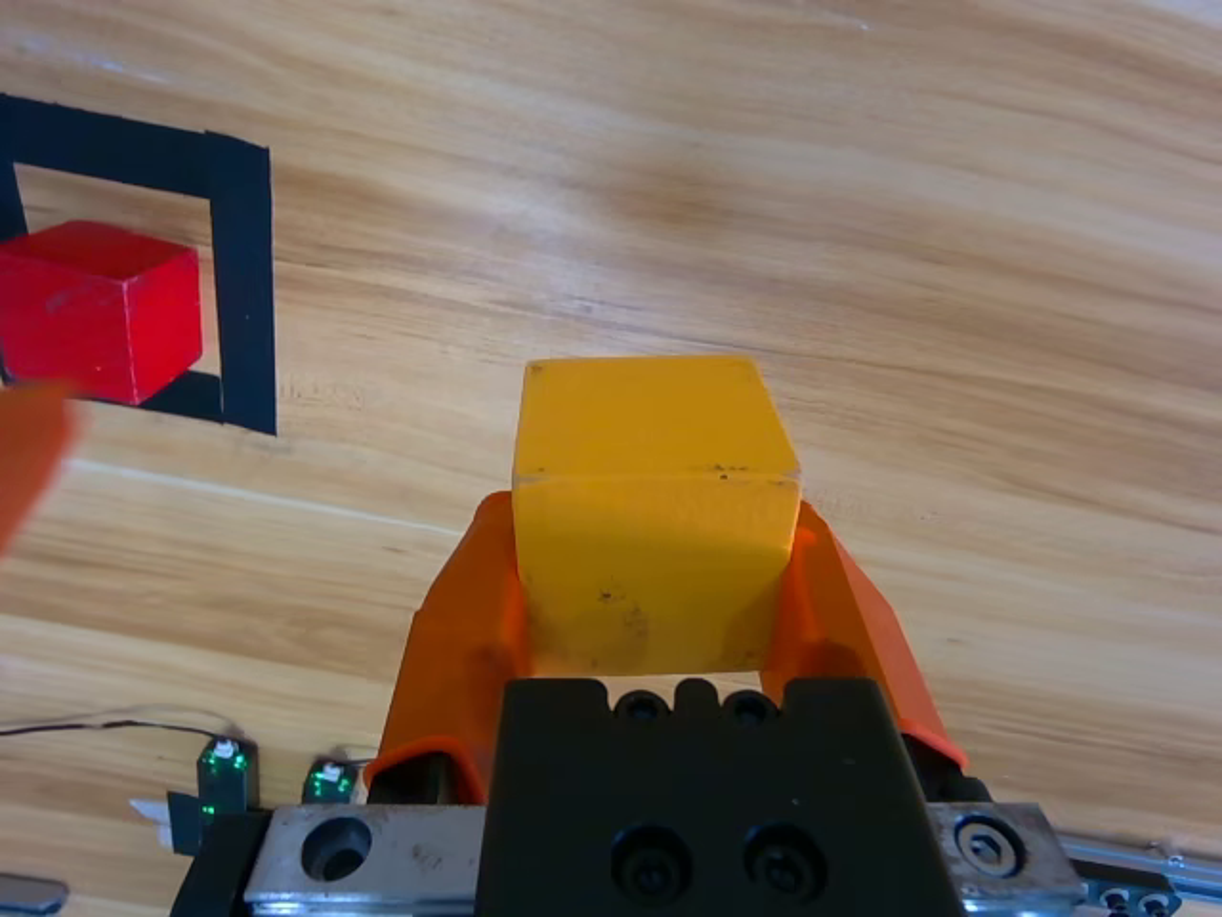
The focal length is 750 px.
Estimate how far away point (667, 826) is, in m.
0.067
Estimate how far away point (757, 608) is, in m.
0.126
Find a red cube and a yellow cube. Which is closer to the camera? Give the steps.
Red cube: pixel (100, 300), depth: about 21.5 cm
Yellow cube: pixel (655, 463), depth: about 11.2 cm
Comparison: 11.2 < 21.5
Answer: yellow cube
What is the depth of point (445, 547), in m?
0.301
